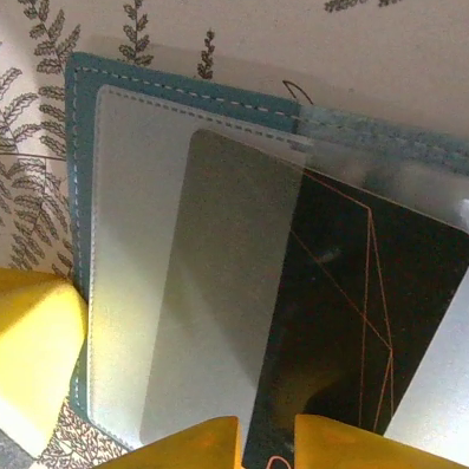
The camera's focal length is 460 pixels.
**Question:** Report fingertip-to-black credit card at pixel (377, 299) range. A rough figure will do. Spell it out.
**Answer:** four centimetres

